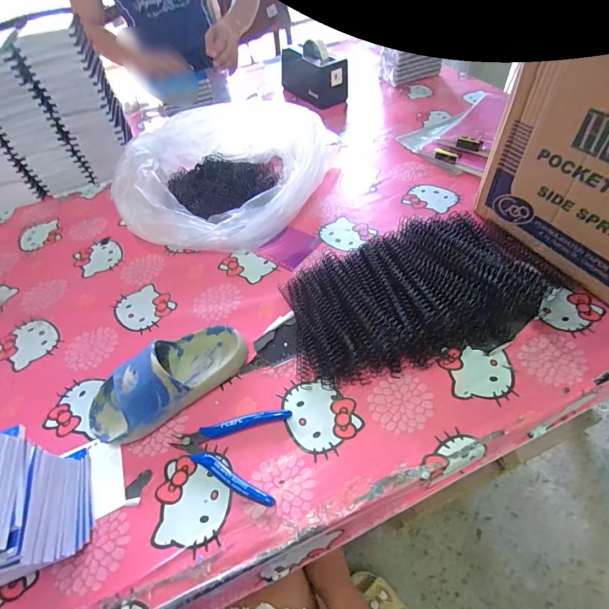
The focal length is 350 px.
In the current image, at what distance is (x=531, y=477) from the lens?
107.3 centimetres

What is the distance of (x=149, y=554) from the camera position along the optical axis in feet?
1.003

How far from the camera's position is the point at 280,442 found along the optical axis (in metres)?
0.357

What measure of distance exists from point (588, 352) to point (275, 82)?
3.377ft

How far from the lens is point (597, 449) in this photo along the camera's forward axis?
3.594 feet

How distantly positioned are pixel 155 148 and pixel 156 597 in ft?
2.051

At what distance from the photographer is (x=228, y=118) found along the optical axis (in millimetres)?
650

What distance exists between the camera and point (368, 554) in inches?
38.22

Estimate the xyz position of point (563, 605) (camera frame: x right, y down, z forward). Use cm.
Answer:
(64.5, 74.8, 87.1)

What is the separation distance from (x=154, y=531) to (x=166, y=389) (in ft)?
0.411

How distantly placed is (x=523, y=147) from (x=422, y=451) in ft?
1.252

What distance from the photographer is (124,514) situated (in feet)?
1.082

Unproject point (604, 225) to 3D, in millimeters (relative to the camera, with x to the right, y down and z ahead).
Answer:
(326, -86, 381)

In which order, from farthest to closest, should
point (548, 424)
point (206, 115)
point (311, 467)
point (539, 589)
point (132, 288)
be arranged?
point (539, 589)
point (206, 115)
point (132, 288)
point (548, 424)
point (311, 467)

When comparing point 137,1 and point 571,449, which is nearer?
point 137,1

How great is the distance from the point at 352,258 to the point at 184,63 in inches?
45.36

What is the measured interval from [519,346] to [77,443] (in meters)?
0.499

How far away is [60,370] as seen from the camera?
0.437 metres

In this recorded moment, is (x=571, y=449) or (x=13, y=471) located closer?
(x=13, y=471)

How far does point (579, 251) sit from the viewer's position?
41.8cm

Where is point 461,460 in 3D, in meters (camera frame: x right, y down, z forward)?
(0.151, 0.150, 0.336)

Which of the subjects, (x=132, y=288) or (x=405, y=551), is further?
(x=405, y=551)

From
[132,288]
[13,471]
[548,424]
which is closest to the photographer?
[13,471]
